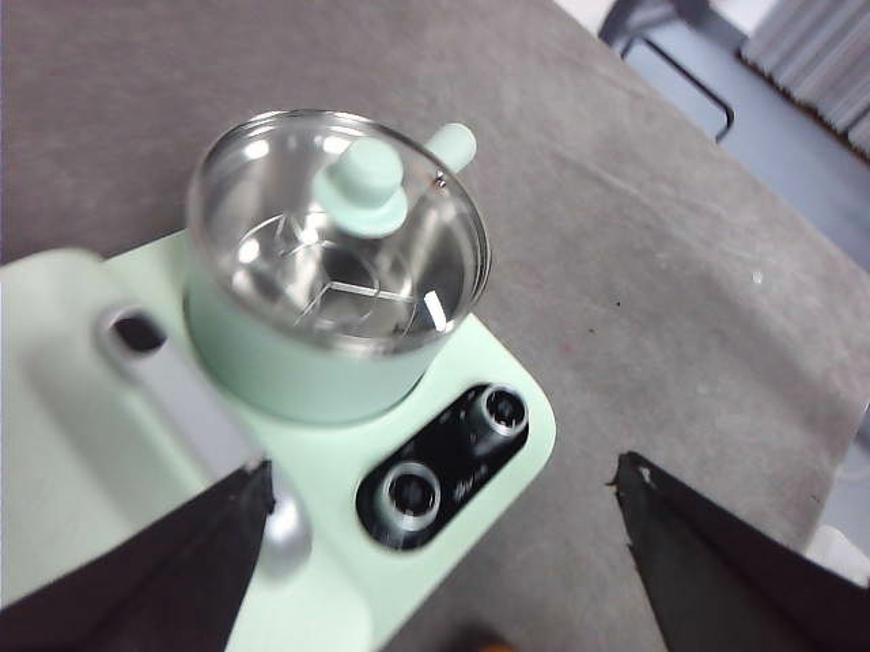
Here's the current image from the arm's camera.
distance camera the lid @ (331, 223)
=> 11.9 inches
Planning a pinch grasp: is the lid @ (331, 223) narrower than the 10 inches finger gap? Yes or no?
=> yes
